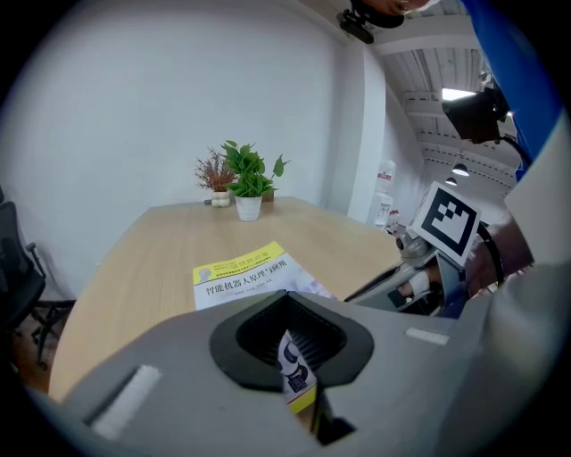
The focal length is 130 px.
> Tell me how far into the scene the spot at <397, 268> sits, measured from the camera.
Depth: 14.3 cm.
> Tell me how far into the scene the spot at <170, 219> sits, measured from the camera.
Depth: 46.9 cm.
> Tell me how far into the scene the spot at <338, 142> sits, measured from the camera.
Depth: 117.2 cm.
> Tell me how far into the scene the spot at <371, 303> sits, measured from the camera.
Depth: 12.5 cm.
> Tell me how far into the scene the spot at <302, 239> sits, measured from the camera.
Depth: 41.7 cm.
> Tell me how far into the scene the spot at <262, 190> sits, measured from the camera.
Depth: 48.9 cm.
